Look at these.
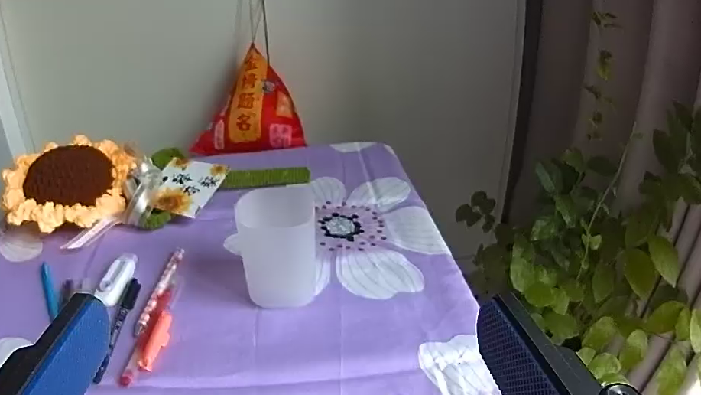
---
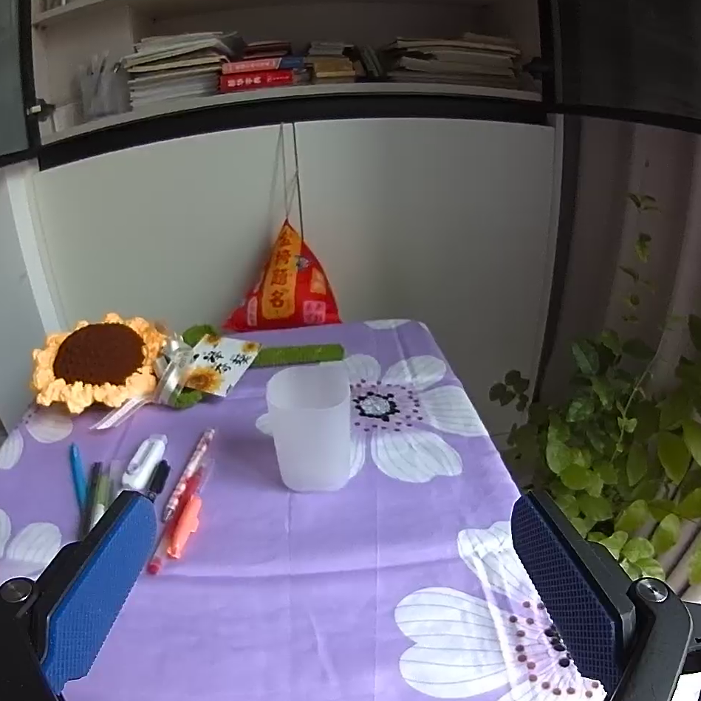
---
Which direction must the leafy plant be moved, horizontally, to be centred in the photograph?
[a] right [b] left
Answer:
b
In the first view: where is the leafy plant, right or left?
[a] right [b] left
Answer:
a
